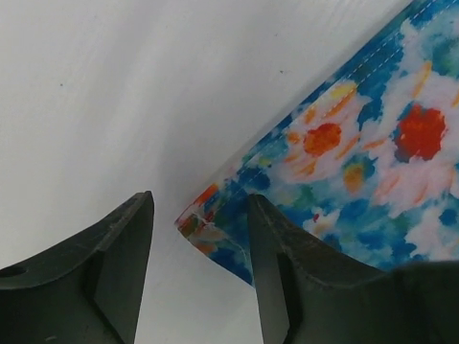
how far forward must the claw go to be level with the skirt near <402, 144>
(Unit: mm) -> Approximately 7 millimetres
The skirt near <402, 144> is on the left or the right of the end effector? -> Right
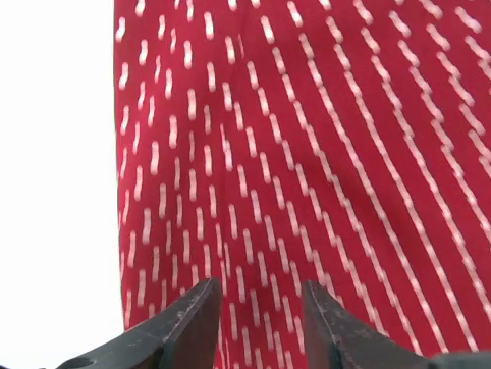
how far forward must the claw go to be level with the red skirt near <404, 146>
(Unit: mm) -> Approximately 54 millimetres
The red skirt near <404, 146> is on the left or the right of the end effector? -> Right
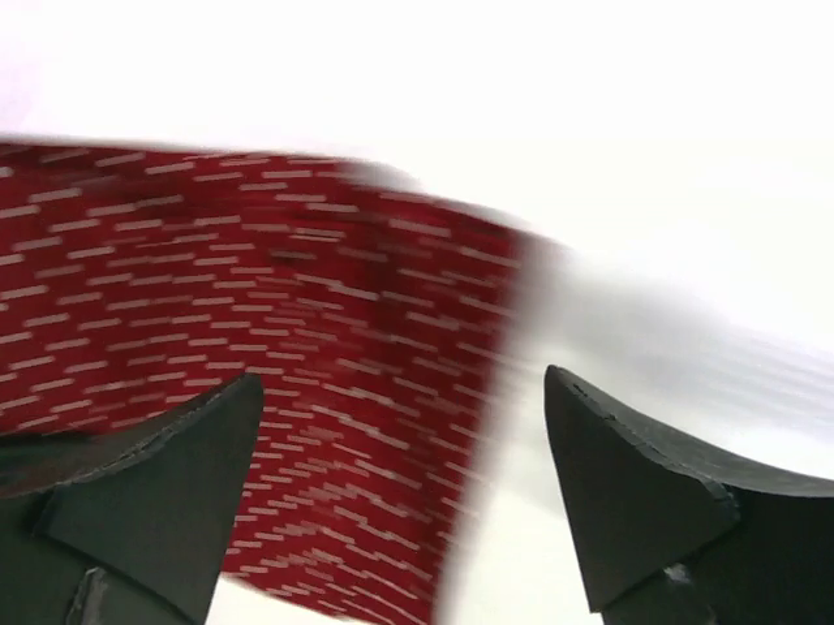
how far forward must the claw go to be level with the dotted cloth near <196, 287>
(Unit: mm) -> Approximately 69 millimetres
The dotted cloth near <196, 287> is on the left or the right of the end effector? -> Left
